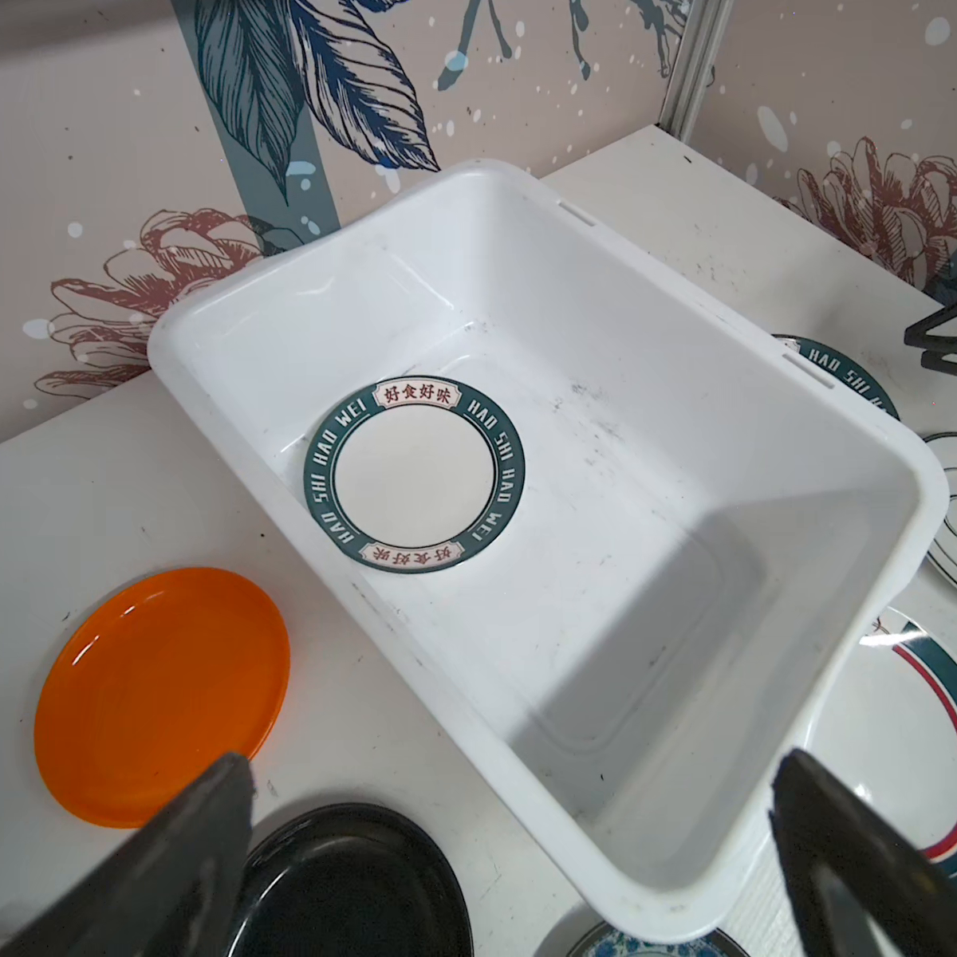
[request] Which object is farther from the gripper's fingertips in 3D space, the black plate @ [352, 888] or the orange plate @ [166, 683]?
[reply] the orange plate
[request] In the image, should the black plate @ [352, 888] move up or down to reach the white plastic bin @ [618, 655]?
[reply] up
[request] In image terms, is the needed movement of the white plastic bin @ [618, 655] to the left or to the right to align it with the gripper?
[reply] left
